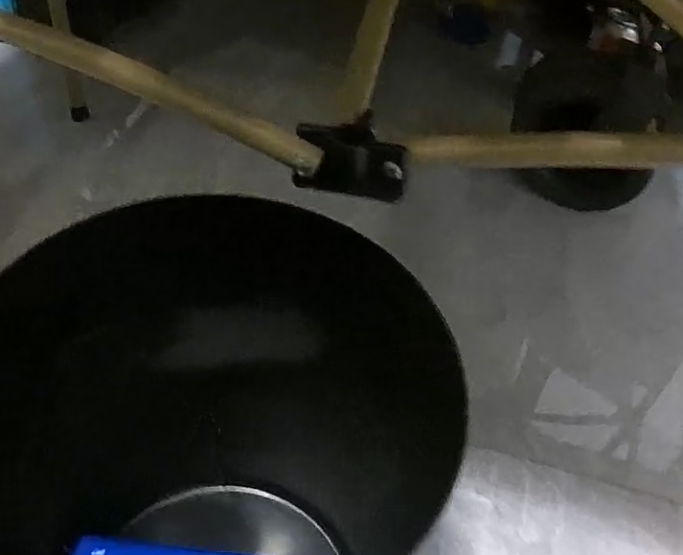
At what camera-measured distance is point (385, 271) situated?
0.32 meters

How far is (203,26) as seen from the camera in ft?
3.44

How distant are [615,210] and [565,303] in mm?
193

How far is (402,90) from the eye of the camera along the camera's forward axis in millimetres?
950

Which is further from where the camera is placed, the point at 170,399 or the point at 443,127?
the point at 443,127

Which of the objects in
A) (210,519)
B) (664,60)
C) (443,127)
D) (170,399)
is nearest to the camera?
(170,399)

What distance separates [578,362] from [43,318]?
1.633ft

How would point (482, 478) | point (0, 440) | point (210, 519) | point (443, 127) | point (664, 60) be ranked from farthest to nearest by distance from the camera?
point (443, 127) > point (664, 60) > point (482, 478) > point (210, 519) > point (0, 440)

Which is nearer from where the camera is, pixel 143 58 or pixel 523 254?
pixel 523 254

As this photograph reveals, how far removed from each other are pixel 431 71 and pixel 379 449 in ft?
2.45

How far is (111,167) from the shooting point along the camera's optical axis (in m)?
0.79

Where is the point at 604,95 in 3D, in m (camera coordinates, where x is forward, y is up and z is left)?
(0.699, 0.202, -0.276)

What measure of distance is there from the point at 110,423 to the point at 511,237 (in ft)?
1.65

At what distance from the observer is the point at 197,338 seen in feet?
1.29

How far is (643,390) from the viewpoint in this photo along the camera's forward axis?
640 mm

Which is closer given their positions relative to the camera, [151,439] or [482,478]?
[151,439]

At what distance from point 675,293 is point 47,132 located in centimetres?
76.5

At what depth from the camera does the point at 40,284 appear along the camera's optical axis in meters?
0.32

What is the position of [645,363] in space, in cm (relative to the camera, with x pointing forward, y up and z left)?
(66.3, -6.9, -30.3)

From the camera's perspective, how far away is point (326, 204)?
0.77 m

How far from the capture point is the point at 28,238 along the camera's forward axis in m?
0.71

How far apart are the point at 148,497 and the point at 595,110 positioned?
0.59 metres

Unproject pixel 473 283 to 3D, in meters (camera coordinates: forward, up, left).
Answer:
(0.707, -0.002, -0.131)
